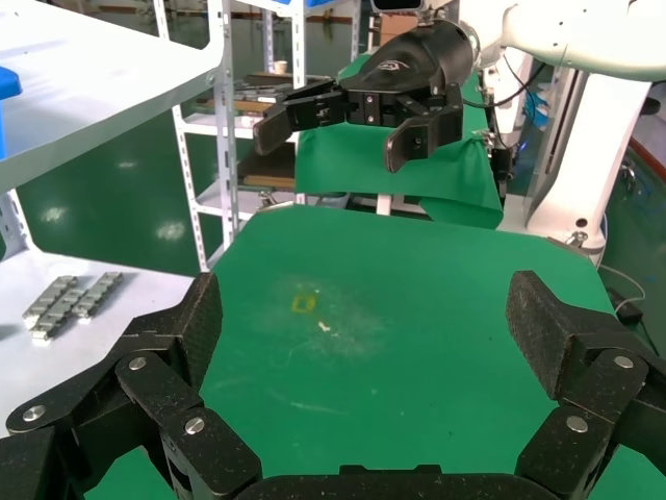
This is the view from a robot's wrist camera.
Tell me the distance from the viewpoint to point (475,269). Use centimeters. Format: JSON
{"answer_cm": 72.8}
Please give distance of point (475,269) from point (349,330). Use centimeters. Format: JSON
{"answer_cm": 25.9}
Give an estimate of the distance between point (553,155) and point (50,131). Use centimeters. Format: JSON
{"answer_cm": 184.4}
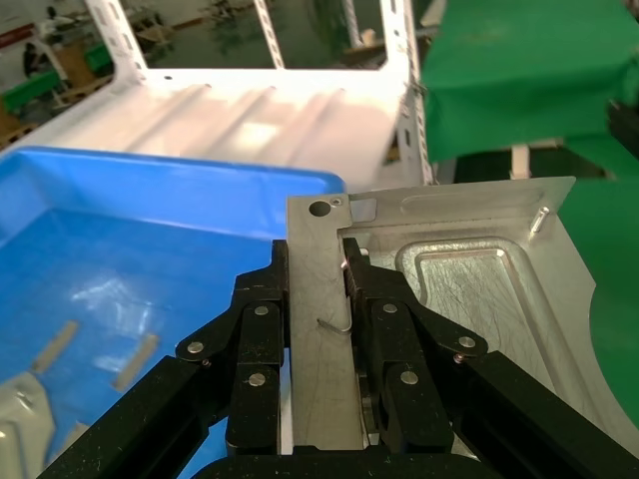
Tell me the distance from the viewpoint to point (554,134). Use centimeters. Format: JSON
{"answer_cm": 129.4}
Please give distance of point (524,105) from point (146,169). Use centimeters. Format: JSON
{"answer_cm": 118.4}
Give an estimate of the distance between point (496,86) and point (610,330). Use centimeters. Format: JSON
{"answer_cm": 90.1}
